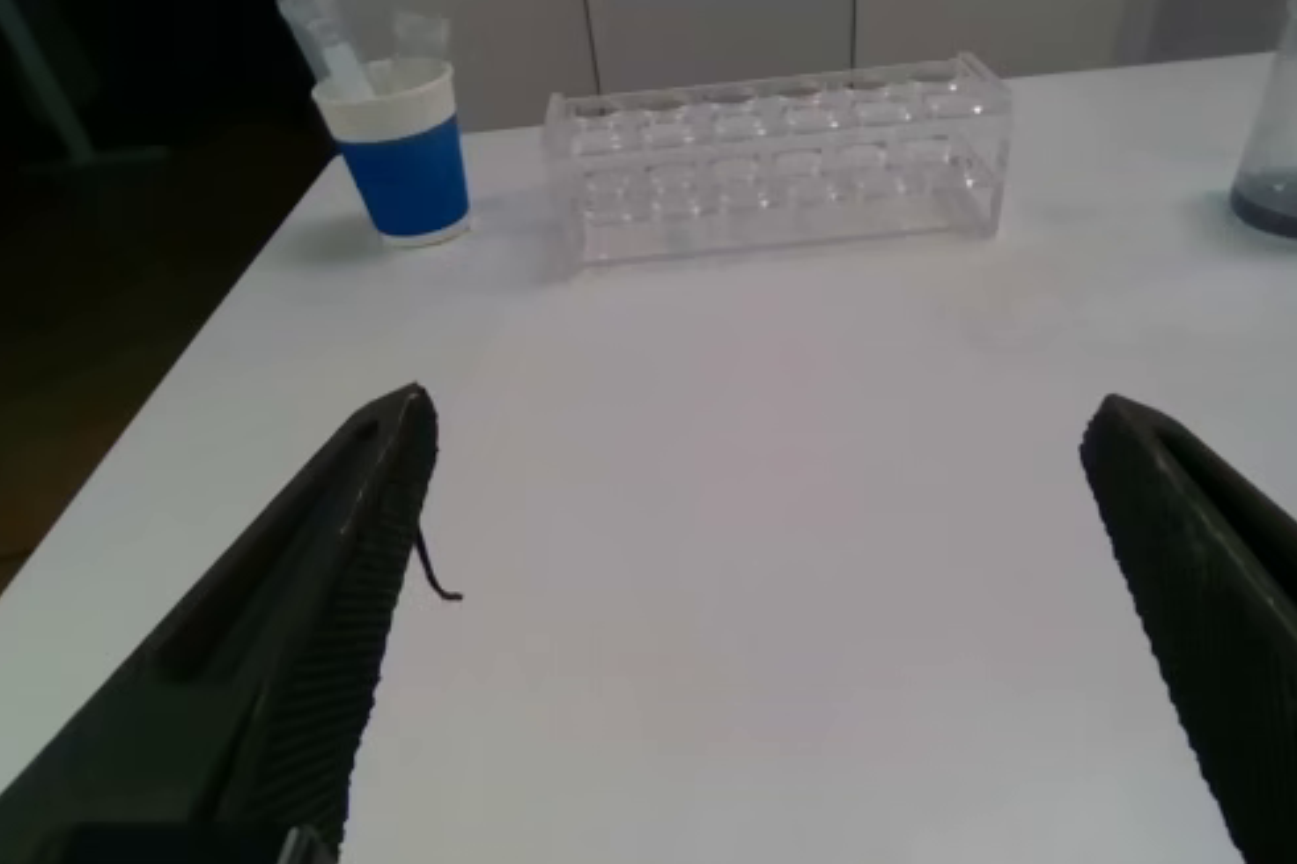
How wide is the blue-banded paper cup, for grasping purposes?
Just about 0.065 m.
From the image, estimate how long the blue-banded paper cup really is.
It measures roughly 0.100 m.
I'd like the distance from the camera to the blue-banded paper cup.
It's about 0.463 m away.
